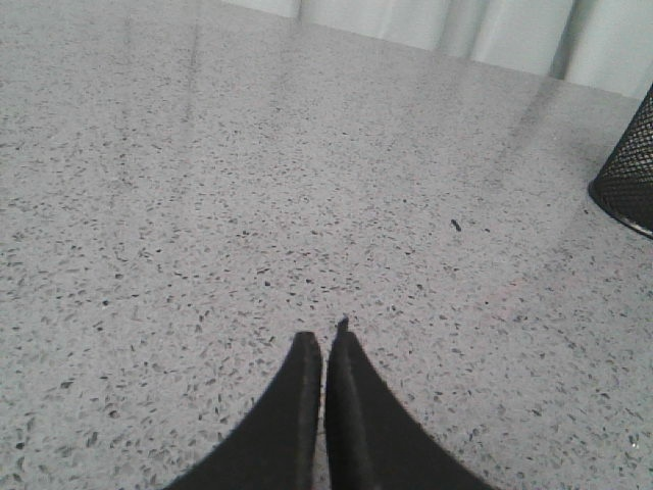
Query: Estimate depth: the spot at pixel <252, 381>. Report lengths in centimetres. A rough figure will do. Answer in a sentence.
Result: From where the picture was taken, the spot at pixel <252, 381> is about 16 cm away.
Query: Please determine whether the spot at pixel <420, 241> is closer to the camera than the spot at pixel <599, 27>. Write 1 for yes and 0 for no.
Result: 1
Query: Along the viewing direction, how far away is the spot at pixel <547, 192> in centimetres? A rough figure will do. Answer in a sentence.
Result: From the viewpoint of this photo, the spot at pixel <547, 192> is 32 cm away.
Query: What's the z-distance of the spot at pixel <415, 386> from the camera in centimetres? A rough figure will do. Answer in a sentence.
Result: The camera is separated from the spot at pixel <415, 386> by 17 cm.
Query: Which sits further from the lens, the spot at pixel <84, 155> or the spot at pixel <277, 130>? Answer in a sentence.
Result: Comparing the spot at pixel <277, 130> with the spot at pixel <84, 155>, the object at greater depth is the spot at pixel <277, 130>.
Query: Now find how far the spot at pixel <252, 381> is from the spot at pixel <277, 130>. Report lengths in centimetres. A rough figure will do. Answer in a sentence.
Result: From the spot at pixel <277, 130> to the spot at pixel <252, 381> it is 19 cm.
